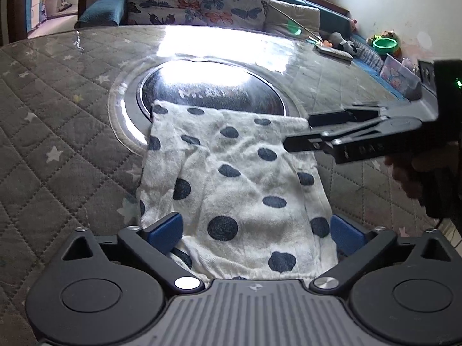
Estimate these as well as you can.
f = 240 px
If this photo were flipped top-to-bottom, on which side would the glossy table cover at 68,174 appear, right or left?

Left

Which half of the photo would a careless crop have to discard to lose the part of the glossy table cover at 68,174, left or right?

Left

